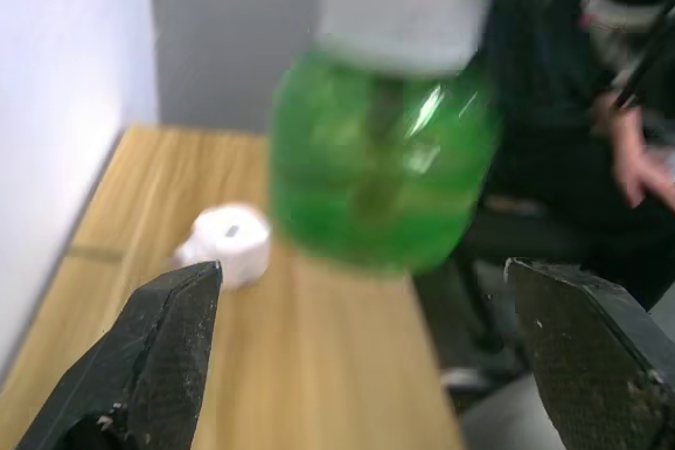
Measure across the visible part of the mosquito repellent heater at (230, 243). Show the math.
Physical size: about 6.8 cm
Edge pixels: (192, 225), (267, 261)
Apparent size = sqrt((267 - 192)^2 + (261 - 225)^2) = 83 px
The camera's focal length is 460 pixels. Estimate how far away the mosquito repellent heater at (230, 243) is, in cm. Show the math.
Distance = focal length * physical size / apparent size = 460 * 6.8 / 83 = 37.7 cm
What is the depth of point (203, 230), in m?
0.369
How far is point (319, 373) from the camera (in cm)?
33.1
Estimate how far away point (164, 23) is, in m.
0.691
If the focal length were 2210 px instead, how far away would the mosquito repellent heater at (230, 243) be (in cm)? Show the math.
Distance = focal length * physical size / apparent size = 2210 * 6.8 / 83 = 181.1 cm
